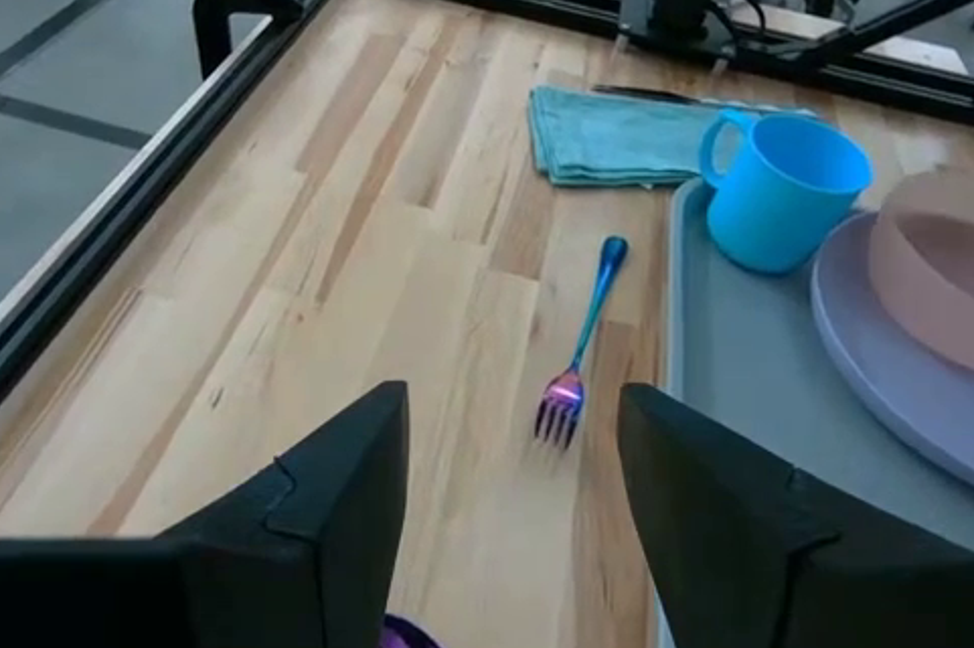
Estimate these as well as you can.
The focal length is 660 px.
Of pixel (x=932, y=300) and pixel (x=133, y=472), pixel (x=133, y=472) is lower.
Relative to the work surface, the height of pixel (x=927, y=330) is 1.0 inches.
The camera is 13.3 inches above the work surface.
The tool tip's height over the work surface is 9.6 inches.
